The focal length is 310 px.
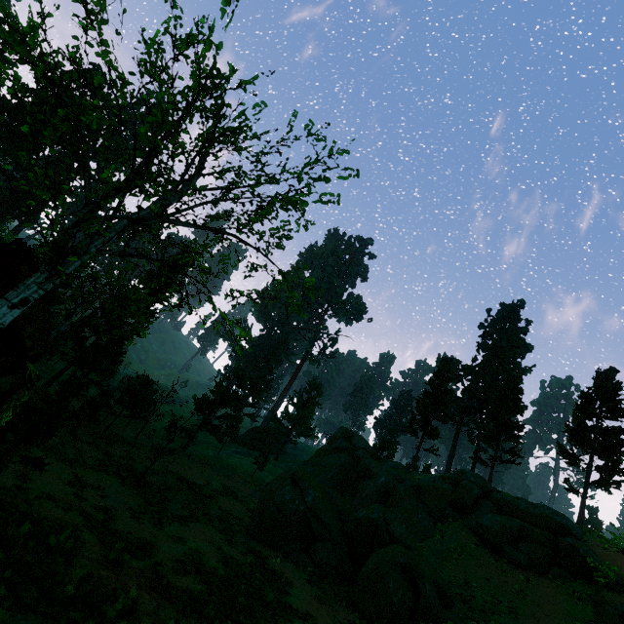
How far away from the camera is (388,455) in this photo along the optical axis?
4984cm

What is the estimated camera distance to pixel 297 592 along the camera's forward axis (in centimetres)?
1565

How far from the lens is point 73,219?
10102 mm

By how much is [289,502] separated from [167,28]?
24403 millimetres

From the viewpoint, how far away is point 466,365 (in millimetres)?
59688

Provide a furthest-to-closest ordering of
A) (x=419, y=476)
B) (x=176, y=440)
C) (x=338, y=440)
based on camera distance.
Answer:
1. (x=176, y=440)
2. (x=338, y=440)
3. (x=419, y=476)

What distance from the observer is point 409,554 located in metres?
18.0

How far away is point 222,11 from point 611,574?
1922cm

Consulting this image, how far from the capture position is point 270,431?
209 ft

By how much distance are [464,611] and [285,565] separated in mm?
10333

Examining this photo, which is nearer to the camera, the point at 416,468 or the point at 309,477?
the point at 309,477

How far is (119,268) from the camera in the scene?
96.2 feet

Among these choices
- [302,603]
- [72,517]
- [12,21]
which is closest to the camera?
[12,21]

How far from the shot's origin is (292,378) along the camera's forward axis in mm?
70562

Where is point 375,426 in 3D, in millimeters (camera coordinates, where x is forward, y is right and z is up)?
(70688, 14469, -25956)

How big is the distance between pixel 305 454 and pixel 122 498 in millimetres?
53925

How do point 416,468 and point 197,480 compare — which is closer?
point 197,480

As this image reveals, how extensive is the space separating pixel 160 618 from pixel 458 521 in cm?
2646

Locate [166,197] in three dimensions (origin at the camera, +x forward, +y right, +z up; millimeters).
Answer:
(11703, -5468, 4297)

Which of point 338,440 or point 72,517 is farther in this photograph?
point 338,440

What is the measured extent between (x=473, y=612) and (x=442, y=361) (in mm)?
30914

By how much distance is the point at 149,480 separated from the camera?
74.1 ft

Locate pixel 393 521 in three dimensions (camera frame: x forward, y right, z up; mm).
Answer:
(21312, 5561, -14286)
